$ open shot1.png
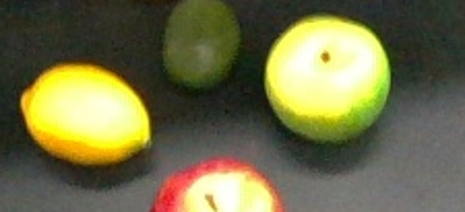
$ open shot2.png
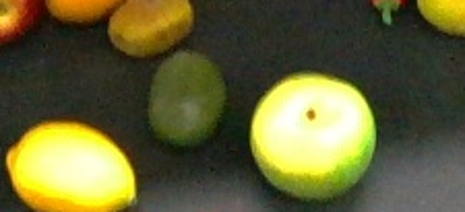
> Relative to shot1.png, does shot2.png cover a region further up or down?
up
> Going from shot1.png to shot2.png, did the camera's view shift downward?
no
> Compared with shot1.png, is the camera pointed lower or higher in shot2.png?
higher
